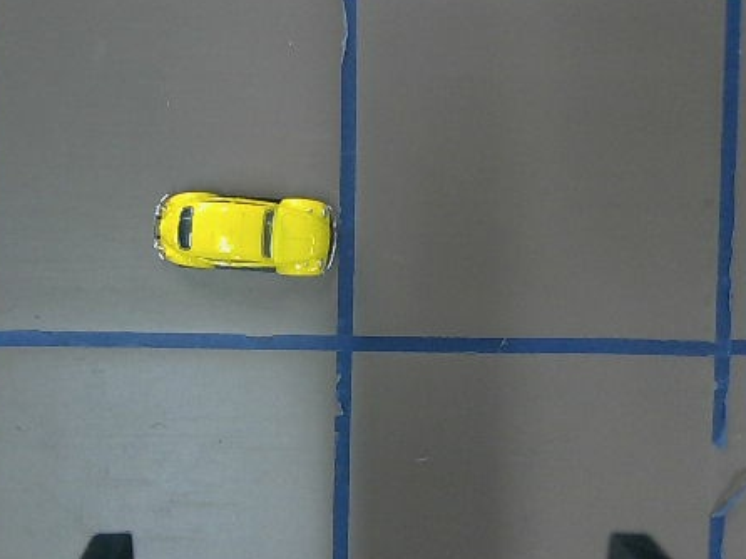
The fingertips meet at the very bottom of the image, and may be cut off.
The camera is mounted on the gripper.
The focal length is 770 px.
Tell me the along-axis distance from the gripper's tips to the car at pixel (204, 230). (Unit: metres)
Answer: 0.315 m more.
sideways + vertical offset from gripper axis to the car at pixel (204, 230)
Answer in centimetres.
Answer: You'd move 7.3 cm left and 5.1 cm up.
